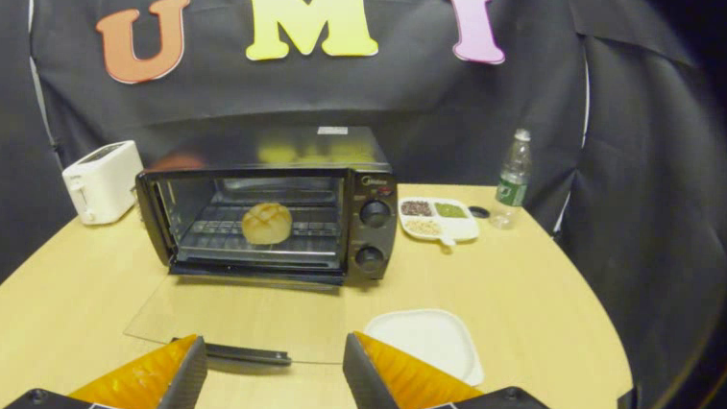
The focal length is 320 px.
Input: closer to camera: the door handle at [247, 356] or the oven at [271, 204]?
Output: the door handle
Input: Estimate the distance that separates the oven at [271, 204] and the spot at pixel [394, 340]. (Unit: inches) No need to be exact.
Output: 11 inches
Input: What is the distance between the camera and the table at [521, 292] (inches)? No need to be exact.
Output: 17 inches
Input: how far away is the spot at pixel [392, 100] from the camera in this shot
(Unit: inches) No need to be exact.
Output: 32 inches
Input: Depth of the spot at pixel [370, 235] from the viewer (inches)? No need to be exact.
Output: 16 inches
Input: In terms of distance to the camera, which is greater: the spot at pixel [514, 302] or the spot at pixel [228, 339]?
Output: the spot at pixel [514, 302]
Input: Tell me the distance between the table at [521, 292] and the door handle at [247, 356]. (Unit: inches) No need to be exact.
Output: 16 inches
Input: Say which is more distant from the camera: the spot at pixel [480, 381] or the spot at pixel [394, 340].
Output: the spot at pixel [394, 340]
